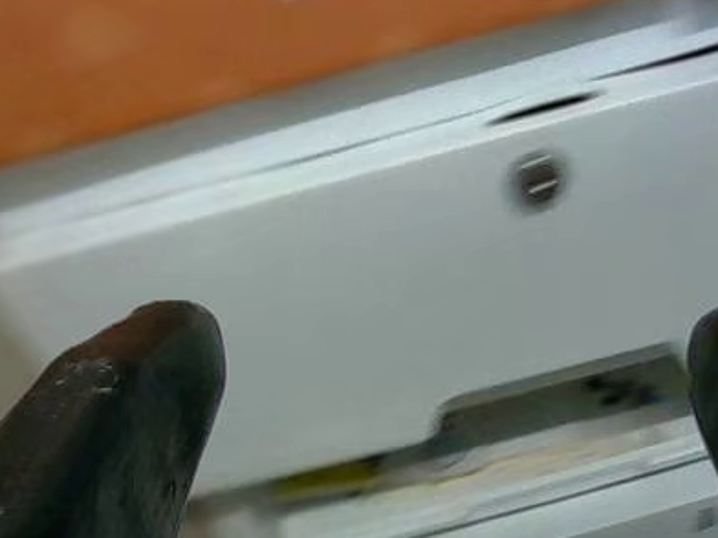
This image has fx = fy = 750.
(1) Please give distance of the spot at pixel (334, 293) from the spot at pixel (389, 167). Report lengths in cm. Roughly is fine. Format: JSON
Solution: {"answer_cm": 6}
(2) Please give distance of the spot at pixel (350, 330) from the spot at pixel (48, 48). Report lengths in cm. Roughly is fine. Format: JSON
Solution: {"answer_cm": 15}
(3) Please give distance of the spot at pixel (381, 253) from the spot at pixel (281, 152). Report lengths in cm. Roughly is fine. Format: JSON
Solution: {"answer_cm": 5}
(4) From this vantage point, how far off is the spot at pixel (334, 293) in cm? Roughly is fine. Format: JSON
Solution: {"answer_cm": 29}
